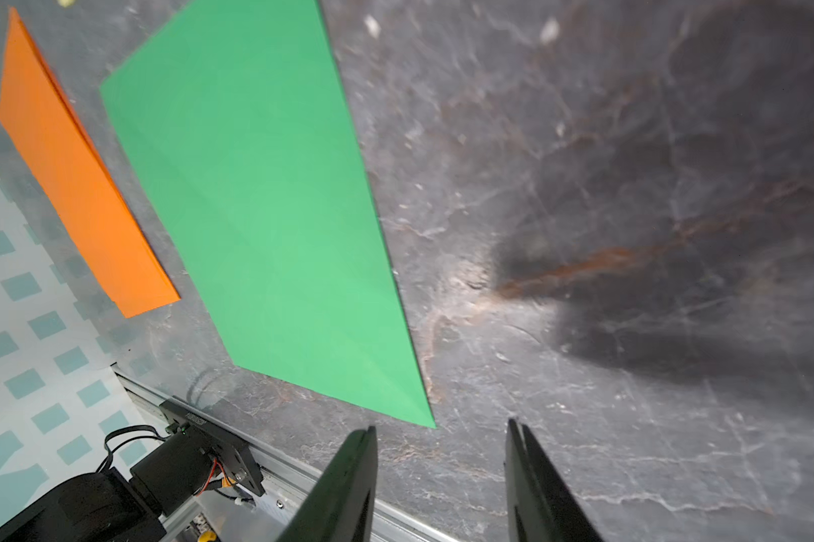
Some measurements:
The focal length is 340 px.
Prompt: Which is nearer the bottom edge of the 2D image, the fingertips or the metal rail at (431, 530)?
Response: the metal rail at (431, 530)

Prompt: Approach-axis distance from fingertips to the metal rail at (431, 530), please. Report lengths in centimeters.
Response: 5.7 centimeters

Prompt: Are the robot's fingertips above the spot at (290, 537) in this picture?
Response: yes

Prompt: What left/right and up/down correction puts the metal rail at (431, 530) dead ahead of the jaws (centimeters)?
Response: left by 0.4 centimeters, down by 14.5 centimeters

